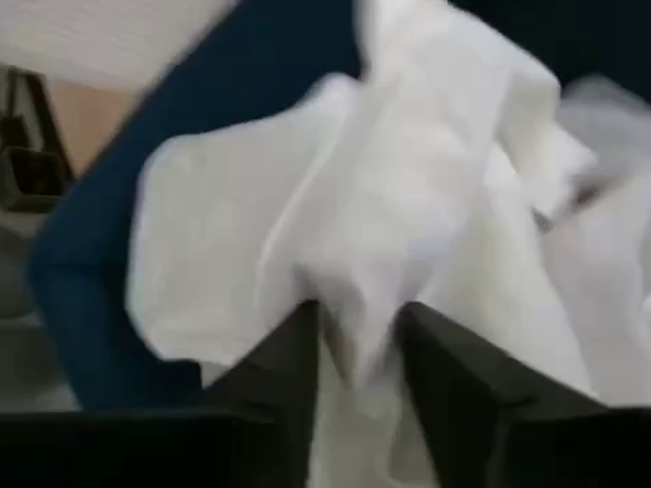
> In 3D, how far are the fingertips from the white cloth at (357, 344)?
0.7 centimetres
